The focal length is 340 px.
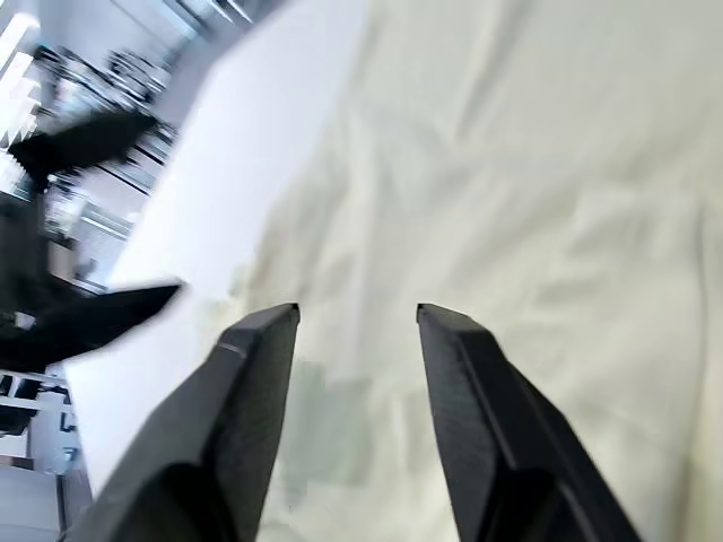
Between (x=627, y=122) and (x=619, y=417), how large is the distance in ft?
0.377

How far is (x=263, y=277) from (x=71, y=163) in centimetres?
14.1

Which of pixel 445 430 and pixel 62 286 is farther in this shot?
pixel 62 286

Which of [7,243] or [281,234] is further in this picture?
[281,234]

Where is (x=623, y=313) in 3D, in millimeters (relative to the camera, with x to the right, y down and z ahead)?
(89, 8, 117)

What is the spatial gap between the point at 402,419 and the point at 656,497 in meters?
0.088

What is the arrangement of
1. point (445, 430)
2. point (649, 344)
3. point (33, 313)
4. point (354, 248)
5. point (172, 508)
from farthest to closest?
point (354, 248), point (33, 313), point (649, 344), point (445, 430), point (172, 508)

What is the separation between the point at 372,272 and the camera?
0.668ft

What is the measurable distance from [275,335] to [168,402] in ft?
0.085

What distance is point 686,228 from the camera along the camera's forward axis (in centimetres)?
11.4

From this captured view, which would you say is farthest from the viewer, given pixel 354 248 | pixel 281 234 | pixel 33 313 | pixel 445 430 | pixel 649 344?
pixel 281 234

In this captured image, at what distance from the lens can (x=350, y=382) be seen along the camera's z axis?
7.23 inches

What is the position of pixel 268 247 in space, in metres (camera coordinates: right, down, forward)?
(-0.083, -0.038, 0.304)

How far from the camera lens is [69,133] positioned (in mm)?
181

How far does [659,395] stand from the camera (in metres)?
0.104

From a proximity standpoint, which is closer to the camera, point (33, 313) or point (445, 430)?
point (445, 430)

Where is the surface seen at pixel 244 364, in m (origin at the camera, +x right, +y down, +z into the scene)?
(-0.022, 0.014, 0.065)

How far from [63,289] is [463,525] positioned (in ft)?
0.619

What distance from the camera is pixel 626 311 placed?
11.7 cm

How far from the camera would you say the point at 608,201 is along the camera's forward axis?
0.426 ft

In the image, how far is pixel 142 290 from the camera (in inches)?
5.64

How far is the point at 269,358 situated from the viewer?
0.076 metres
